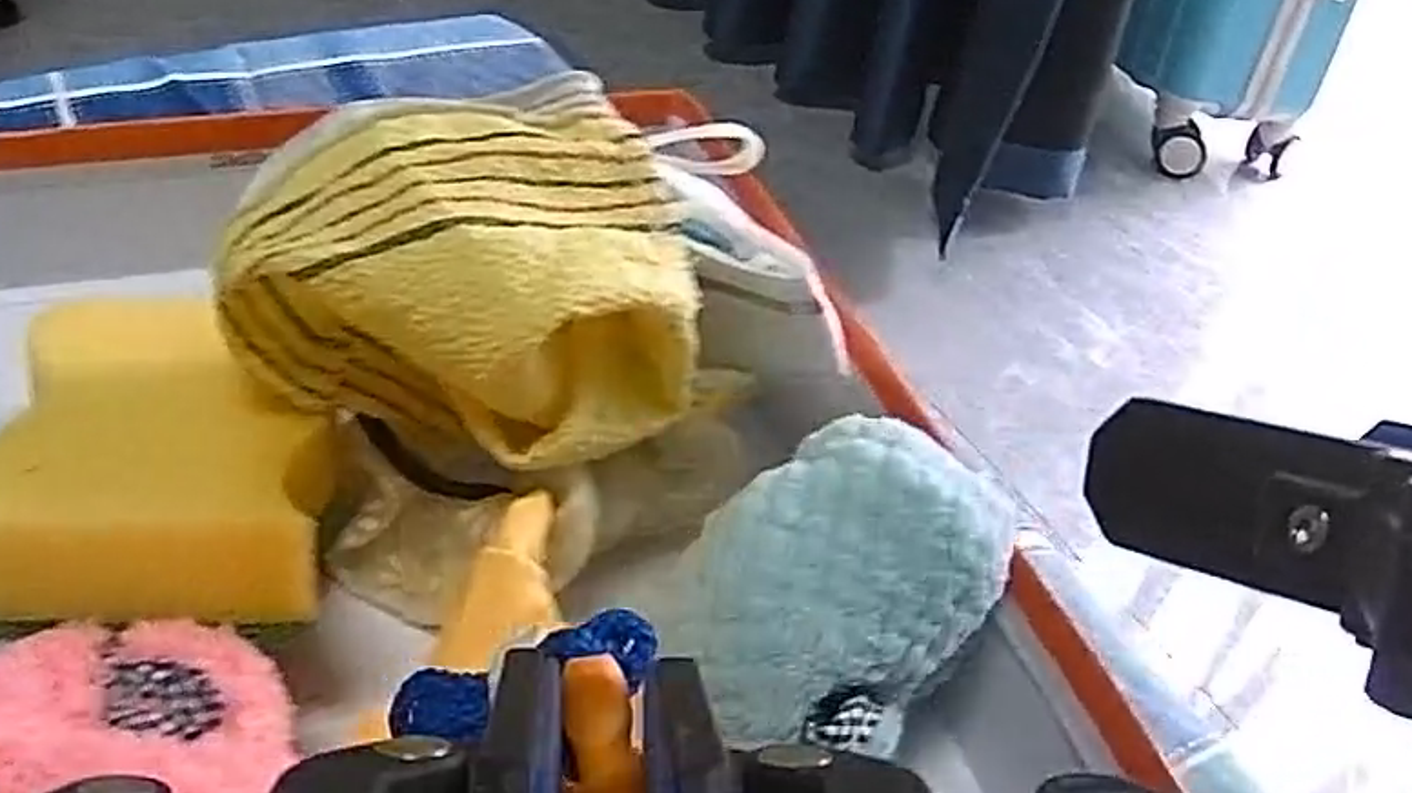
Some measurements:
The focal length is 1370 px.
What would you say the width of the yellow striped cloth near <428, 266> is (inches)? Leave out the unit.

3.2

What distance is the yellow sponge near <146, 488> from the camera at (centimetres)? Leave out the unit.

21.6

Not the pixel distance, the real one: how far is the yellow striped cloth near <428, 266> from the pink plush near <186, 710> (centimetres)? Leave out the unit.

8.0

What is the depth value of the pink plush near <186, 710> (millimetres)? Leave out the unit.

192

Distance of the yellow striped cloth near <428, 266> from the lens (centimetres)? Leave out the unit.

21.8

